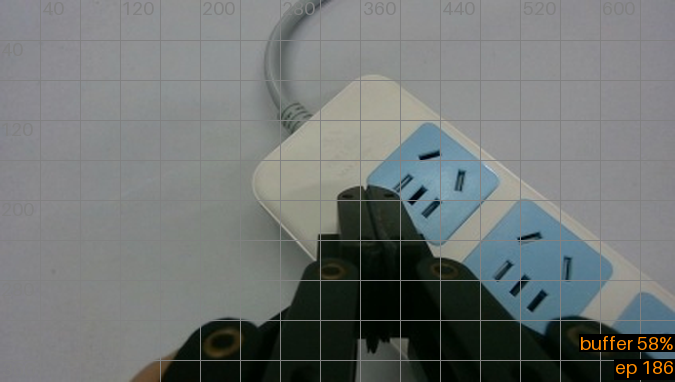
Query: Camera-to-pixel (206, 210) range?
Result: The depth is 15.6 cm.
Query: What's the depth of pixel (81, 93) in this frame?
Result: The depth is 18.5 cm.
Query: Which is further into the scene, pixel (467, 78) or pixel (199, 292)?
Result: Pixel (467, 78) is farther.
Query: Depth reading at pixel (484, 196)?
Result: Pixel (484, 196) sits about 11.7 cm away.
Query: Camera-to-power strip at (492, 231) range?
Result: Roughly 11.3 cm.
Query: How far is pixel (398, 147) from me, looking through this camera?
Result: Roughly 12.5 cm.
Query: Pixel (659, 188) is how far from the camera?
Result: Looks like 14.4 cm.
